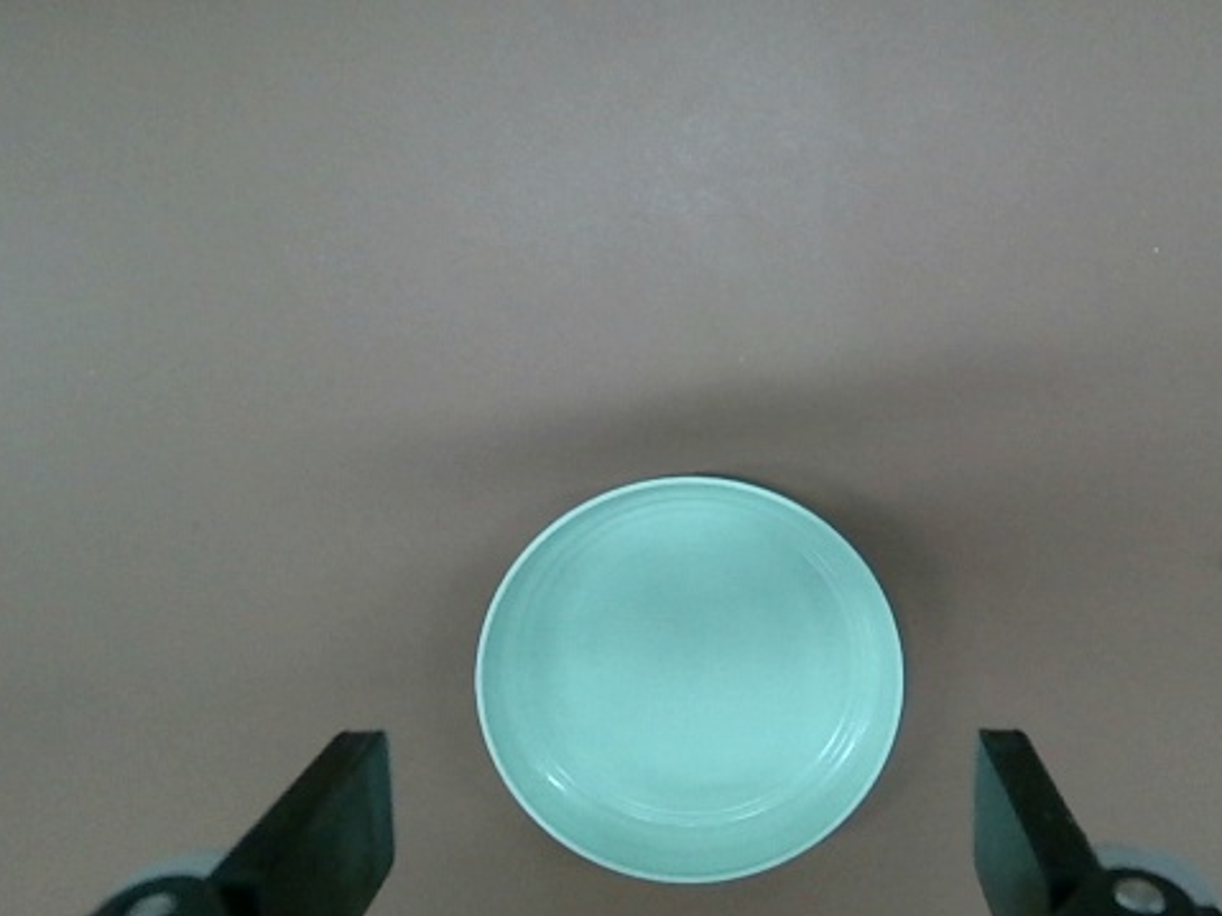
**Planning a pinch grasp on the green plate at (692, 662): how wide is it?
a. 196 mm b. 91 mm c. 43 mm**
a

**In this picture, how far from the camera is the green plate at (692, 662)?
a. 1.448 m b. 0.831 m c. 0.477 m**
c

